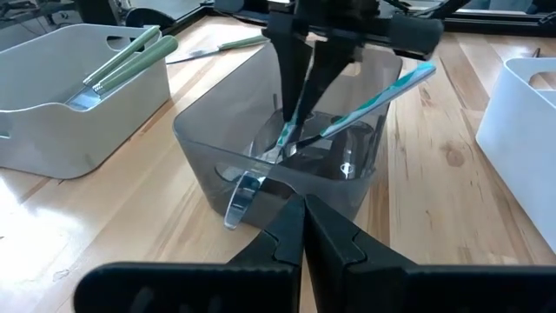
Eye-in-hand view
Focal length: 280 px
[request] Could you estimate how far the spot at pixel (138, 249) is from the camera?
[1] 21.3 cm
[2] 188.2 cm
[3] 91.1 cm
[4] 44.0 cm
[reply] [1] 21.3 cm
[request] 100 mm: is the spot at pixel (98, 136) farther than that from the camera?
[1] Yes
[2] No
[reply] [1] Yes
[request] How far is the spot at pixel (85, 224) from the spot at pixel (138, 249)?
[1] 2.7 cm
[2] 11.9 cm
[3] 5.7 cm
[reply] [3] 5.7 cm
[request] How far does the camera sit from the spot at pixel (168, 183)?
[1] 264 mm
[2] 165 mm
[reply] [1] 264 mm
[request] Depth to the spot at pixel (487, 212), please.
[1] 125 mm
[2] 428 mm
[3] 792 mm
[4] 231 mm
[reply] [4] 231 mm
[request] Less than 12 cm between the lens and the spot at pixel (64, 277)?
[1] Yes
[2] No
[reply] [2] No
